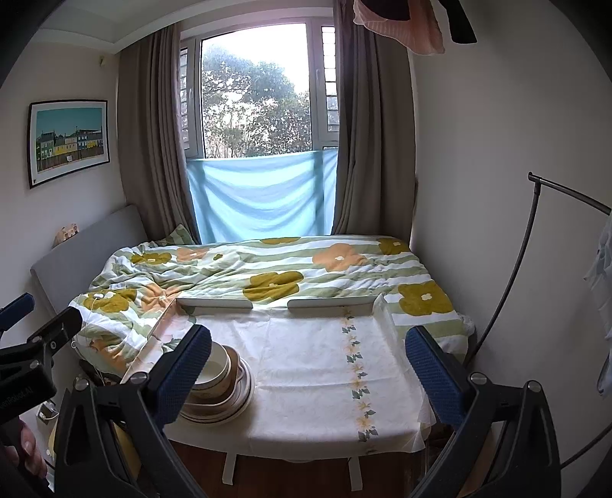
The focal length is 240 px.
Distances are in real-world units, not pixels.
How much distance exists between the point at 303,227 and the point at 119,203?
148.7 centimetres

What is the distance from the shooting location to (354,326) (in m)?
0.580

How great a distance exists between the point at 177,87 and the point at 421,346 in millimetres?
1969

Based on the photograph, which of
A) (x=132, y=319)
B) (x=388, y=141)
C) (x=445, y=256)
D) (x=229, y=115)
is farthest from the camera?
(x=229, y=115)

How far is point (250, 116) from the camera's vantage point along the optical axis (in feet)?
4.715

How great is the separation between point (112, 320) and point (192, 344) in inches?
39.74

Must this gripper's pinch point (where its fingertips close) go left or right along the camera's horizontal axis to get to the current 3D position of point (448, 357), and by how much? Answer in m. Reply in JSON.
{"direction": "right", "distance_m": 0.064}

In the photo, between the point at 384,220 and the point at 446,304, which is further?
the point at 384,220

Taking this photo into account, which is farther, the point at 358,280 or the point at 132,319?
the point at 358,280

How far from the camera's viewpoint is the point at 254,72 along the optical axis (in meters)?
1.288

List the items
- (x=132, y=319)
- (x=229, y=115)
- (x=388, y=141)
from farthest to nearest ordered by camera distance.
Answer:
(x=229, y=115) > (x=388, y=141) > (x=132, y=319)

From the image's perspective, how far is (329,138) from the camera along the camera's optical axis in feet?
4.883

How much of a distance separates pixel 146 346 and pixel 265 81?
5.727 ft

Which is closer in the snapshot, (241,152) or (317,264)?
(317,264)

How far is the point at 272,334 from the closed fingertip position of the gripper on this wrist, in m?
0.469

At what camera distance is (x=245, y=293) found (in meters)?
1.044

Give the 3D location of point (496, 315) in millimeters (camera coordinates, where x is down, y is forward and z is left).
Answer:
(171, 543, -597)

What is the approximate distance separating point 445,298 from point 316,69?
1.629 m

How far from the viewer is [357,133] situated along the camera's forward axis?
1.277m

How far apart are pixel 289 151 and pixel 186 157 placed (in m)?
0.806

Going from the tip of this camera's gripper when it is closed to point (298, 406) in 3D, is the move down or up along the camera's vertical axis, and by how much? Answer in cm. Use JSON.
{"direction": "down", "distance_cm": 23.7}

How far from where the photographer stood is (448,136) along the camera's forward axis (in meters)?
0.863

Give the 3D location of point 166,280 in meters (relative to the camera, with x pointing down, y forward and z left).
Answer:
(0.104, 1.106, 0.755)

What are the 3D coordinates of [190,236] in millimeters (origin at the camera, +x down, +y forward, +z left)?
(-201, 1715, 927)

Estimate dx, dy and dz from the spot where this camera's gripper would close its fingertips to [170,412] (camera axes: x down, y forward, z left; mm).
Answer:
(26, -59, 58)

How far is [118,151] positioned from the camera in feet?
4.091

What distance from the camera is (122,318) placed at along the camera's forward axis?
30.07 inches
